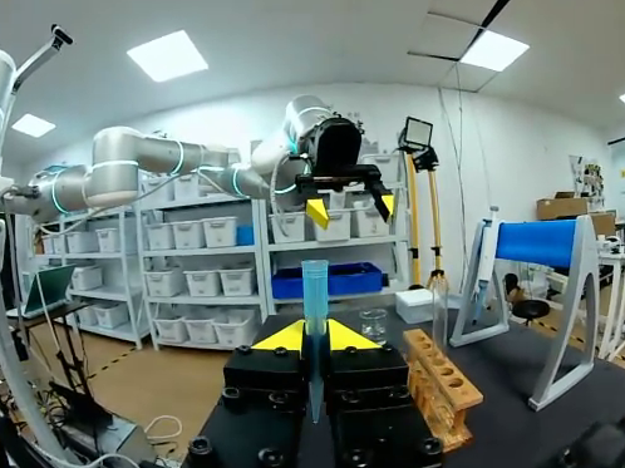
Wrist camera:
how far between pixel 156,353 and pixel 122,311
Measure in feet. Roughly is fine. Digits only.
3
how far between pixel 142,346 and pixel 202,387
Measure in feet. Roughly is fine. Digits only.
4
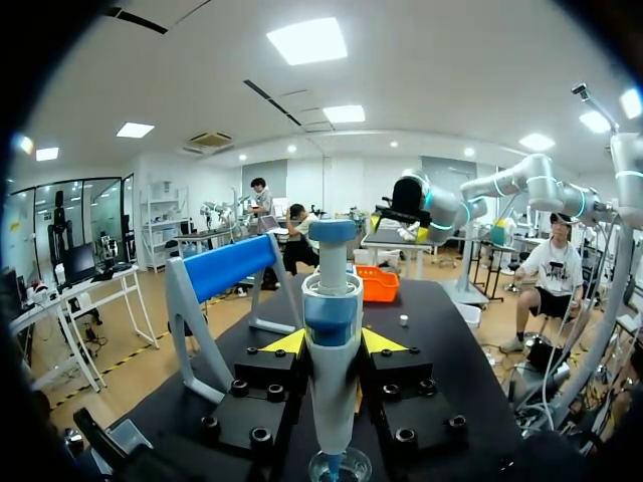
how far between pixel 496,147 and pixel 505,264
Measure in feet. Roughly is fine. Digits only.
8
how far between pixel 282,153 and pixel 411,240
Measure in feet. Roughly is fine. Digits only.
14
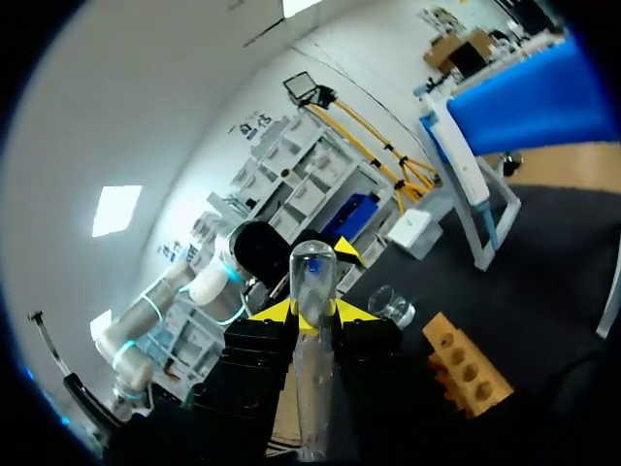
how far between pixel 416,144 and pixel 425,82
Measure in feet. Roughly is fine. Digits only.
3
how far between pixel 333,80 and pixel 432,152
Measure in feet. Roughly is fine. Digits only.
8
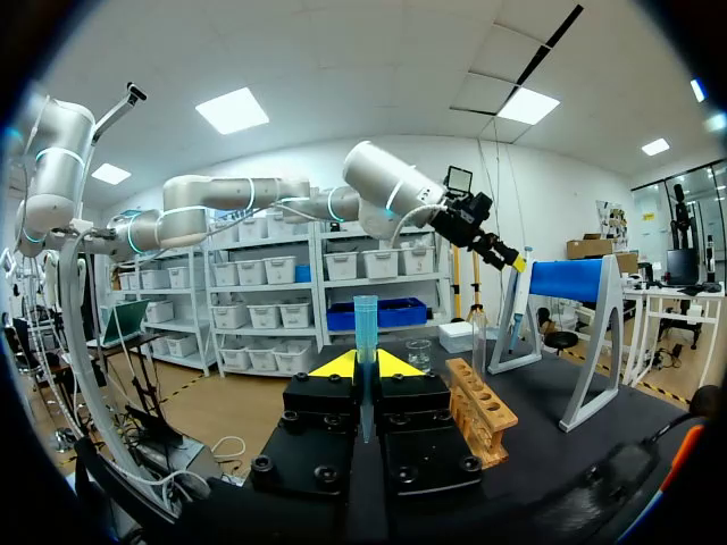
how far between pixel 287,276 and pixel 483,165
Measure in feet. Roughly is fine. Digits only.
9
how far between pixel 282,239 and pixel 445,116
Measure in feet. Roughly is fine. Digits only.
7
